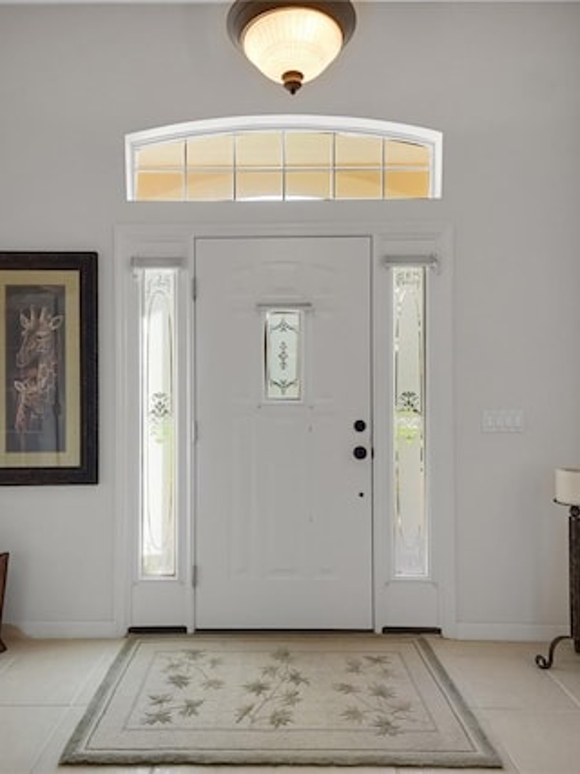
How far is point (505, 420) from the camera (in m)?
3.28
